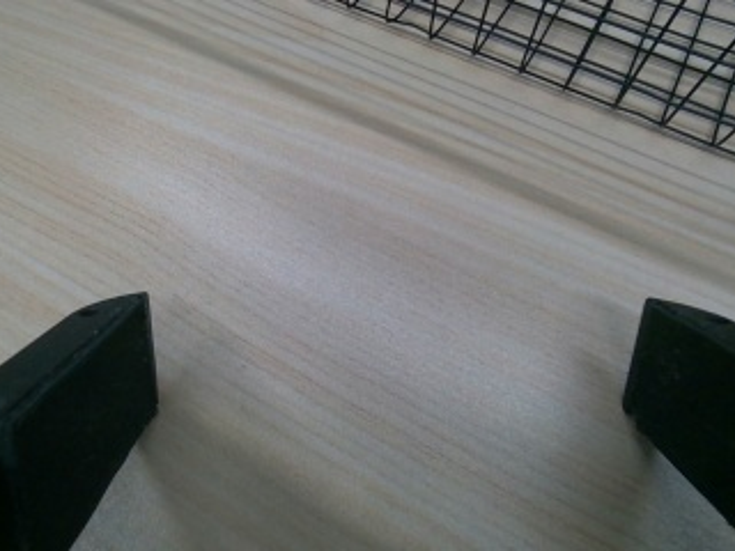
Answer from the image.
How far away does the spot at pixel 607,203 sit from the point where this was shot?
Options: 4.7 centimetres | 2.8 centimetres | 7.8 centimetres | 13.0 centimetres
=> 13.0 centimetres
How much further away from here is the spot at pixel 265,306 than the spot at pixel 37,343?
Options: 2.1 centimetres | 4.6 centimetres | 1.0 centimetres | 10.0 centimetres
=> 4.6 centimetres
Is the spot at pixel 70,88 farther from the camera than the spot at pixel 113,258, or is it the other way around?
Options: the spot at pixel 70,88 | the spot at pixel 113,258
=> the spot at pixel 70,88
Depth to the spot at pixel 678,198, please.
Options: 7.6 centimetres | 13.3 centimetres
=> 13.3 centimetres
Find the depth of the spot at pixel 322,49.
Options: 14.6 centimetres | 9.0 centimetres
=> 14.6 centimetres
